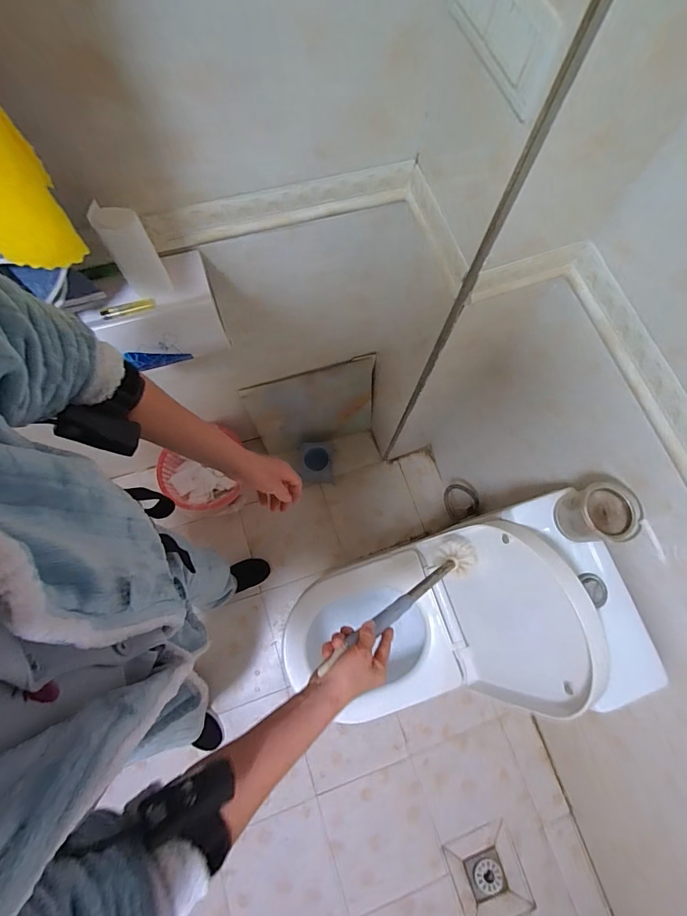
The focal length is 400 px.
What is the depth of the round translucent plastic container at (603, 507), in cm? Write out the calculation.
Opposite edges: (553, 511), (643, 511)
Actual size: about 14.7 cm
Apparent size = 643 - 553 = 90 px
Distance = focal length * actual size / apparent size = 400 * 14.7 / 90 = 65.3 cm
